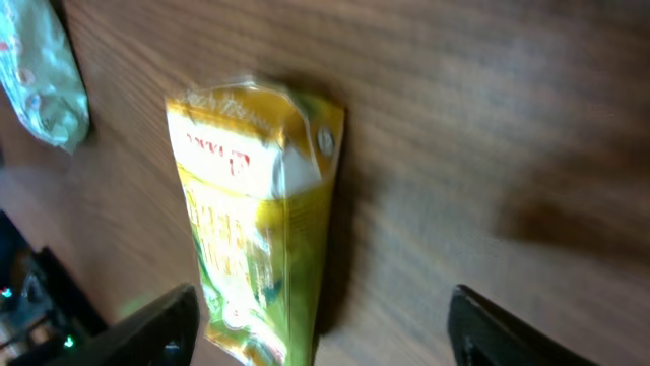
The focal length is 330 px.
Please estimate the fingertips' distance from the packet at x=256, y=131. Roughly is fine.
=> That's about 2 inches.
